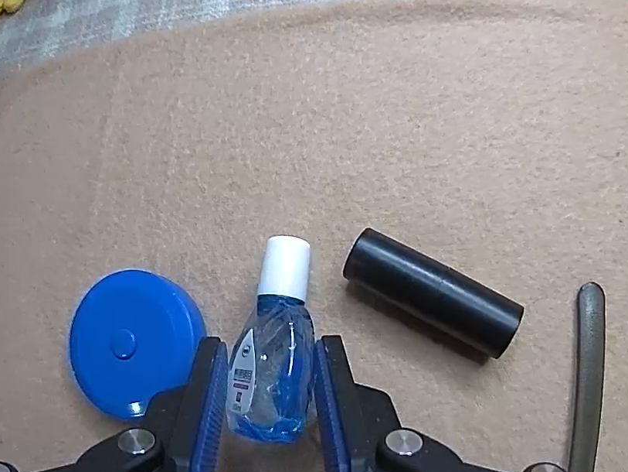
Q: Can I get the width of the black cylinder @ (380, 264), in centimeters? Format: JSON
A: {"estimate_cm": 1.6}
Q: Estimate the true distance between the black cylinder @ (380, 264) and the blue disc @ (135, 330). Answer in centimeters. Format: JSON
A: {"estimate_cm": 7.9}
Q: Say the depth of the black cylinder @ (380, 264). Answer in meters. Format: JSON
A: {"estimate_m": 0.129}
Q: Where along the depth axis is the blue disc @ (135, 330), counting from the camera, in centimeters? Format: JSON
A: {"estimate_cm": 14.6}
